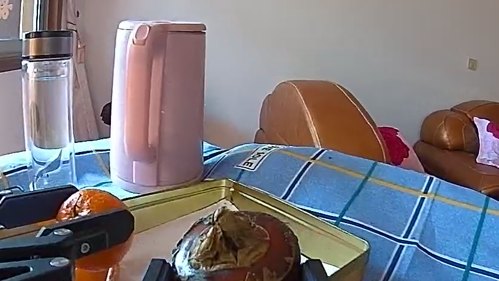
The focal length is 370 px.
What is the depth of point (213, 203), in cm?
42.6
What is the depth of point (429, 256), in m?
0.336
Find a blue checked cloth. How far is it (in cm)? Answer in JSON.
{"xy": [464, 276], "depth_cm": 30.7}
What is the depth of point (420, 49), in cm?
237.6
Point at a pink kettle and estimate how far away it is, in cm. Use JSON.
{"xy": [160, 58], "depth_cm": 41.3}
